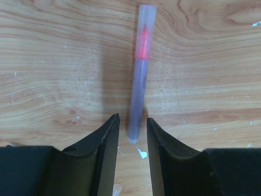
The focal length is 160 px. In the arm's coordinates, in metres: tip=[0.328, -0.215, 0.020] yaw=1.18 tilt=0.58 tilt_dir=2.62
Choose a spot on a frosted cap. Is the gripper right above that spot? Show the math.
Frosted cap: pixel (145, 24)
Where the gripper would land: (132, 119)
Gap right in the picture ≈ 0.009 m
Gap up in the picture ≈ 0.081 m
Picture right, in the arm's axes = (cos(yaw), sin(yaw)) = (cos(1.18), sin(1.18)) = (0.381, 0.925)
Picture up, in the arm's axes = (-sin(yaw), cos(yaw)) = (-0.925, 0.381)
Move = gap right × picture right + gap up × picture up = 0.009 × (0.381, 0.925) + 0.081 × (-0.925, 0.381) = (-0.071, 0.039) m
Goal = tip + move = (0.328, -0.215) + (-0.071, 0.039) = (0.257, -0.176) m
Length of the move = √((-0.071)² + 0.039²) = 0.081 m
Lined up (within 0.02 m)? 0.081 ≥ 0.02, so no
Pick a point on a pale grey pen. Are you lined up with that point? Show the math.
Pale grey pen: pixel (140, 78)
Where the gripper would land: (132, 119)
Gap right in the picture ≈ 0.006 m
Gap up in the picture ≈ 0.039 m
Picture right, in the arm's axes = (cos(yaw), sin(yaw)) = (cos(1.18), sin(1.18)) = (0.381, 0.925)
Picture up, in the arm's axes = (-sin(yaw), cos(yaw)) = (-0.925, 0.381)
Move = gap right × picture right + gap up × picture up = 0.006 × (0.381, 0.925) + 0.039 × (-0.925, 0.381) = (-0.034, 0.020) m
Goal = tip + move = (0.328, -0.215) + (-0.034, 0.020) = (0.294, -0.195) m
Length of the move = √((-0.034)² + 0.020²) = 0.039 m
Lined up (within 0.02 m)? 0.039 ≥ 0.02, so no
